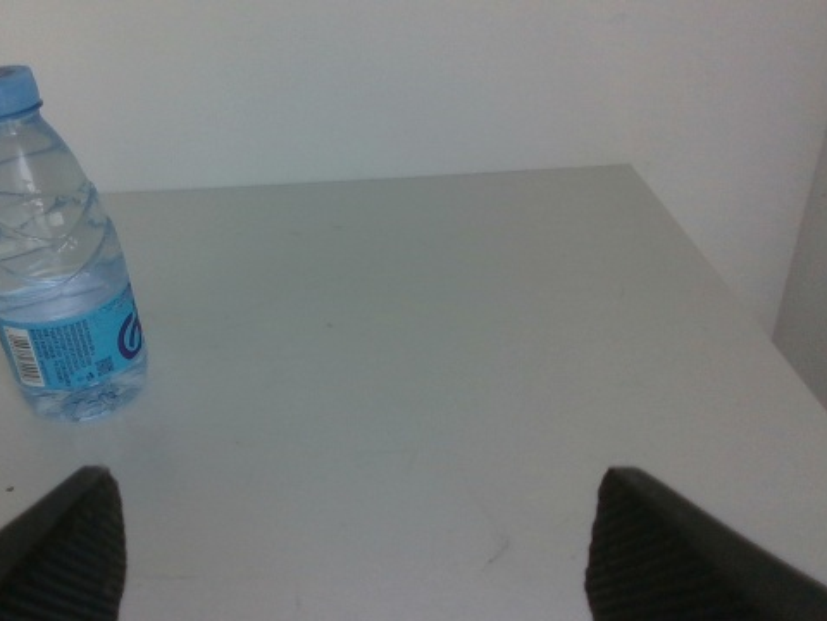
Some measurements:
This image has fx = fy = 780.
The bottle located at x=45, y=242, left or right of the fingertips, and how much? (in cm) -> 12.5 left
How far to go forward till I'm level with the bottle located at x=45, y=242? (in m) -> 0.226
